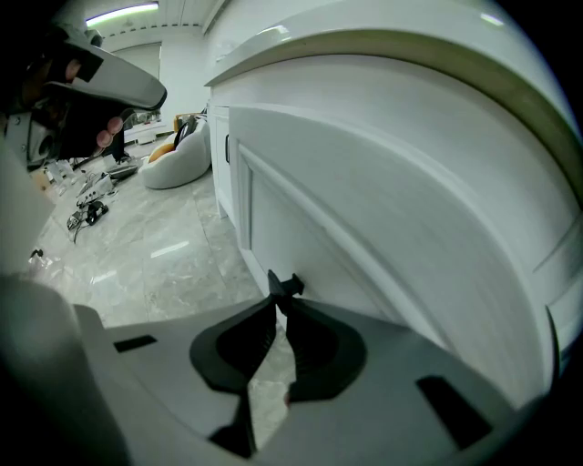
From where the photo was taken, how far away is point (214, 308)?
528 mm

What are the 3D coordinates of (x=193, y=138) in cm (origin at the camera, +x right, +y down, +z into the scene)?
(-78.2, -79.7, 90.7)

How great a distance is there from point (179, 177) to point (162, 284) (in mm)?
991

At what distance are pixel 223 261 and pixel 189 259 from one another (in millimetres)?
196

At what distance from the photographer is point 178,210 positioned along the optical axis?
89.2 centimetres

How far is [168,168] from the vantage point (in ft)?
2.983

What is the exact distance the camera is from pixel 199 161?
109.9 cm

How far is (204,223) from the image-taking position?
85.1cm

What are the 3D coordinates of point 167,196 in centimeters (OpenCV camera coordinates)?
(-105.4, -32.6, 98.3)

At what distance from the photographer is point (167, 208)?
0.888m

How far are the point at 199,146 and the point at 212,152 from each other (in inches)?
27.44

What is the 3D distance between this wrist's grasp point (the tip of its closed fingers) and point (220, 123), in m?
0.588

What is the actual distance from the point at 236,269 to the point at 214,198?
0.671 m

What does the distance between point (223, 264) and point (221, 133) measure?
1.983 ft

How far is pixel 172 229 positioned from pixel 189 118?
3.634 feet

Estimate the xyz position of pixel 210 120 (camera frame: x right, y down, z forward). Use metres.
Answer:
(-0.333, -0.498, 0.467)

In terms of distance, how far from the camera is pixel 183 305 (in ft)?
1.668

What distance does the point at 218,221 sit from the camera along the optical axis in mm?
879

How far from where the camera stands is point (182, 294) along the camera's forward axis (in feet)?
1.770
